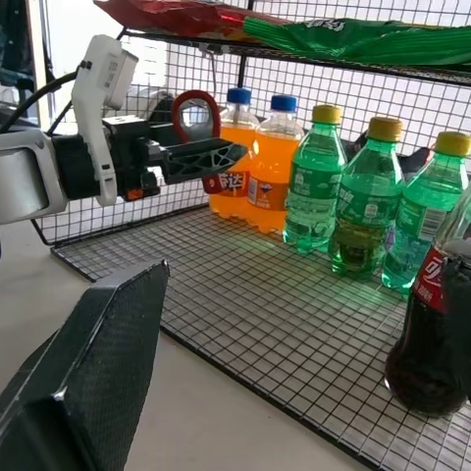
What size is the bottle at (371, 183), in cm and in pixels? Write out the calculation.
True span ≈ 15.8 cm
Edges: (349, 274), (388, 118)
Apparent span = √((388 - 349)² + (274 - 118)²) = 161 px
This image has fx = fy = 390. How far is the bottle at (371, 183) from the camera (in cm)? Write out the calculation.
Depth = focal length · true span / apparent span = 390 · 15.8 / 161 = 38.3 cm
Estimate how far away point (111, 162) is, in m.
0.273
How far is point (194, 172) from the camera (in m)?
0.306
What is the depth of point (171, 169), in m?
0.292
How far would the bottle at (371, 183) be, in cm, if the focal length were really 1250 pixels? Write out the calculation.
Depth = focal length · true span / apparent span = 1250 · 15.8 / 161 = 122.7 cm
